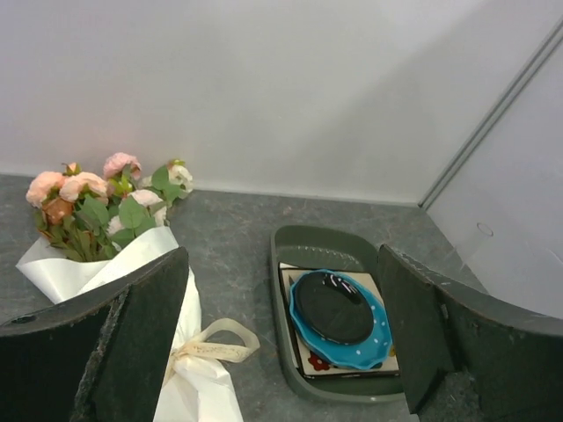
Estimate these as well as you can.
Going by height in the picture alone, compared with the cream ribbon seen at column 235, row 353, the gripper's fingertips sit higher.
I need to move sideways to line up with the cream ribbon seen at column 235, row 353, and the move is 71mm left.
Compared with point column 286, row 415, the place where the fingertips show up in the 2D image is higher.
